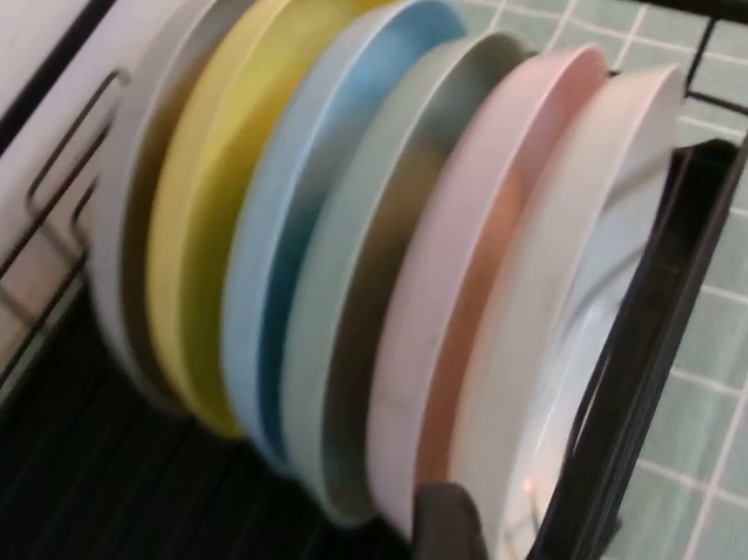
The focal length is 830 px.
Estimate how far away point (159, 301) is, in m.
0.285
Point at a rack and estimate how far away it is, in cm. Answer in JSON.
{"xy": [126, 476], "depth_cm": 44.6}
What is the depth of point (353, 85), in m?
0.276
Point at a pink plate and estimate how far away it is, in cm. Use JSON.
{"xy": [487, 181], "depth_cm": 24.3}
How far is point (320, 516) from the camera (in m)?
0.416
